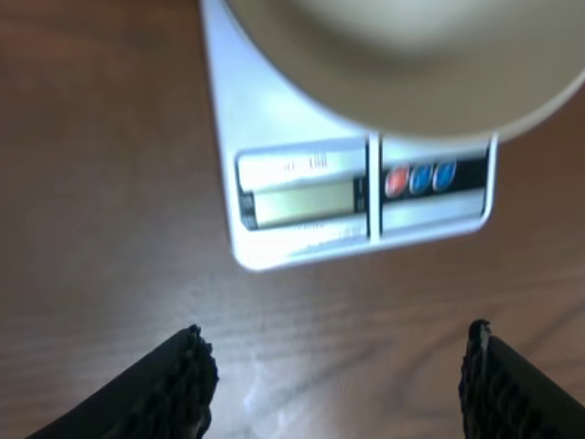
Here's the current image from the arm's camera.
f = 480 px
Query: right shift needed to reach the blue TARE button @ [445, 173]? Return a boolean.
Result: true
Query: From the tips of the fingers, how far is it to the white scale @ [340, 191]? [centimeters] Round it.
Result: 15 cm
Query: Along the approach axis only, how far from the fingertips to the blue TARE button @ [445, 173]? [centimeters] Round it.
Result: 17 cm
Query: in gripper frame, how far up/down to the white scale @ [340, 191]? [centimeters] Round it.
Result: down: 4 cm
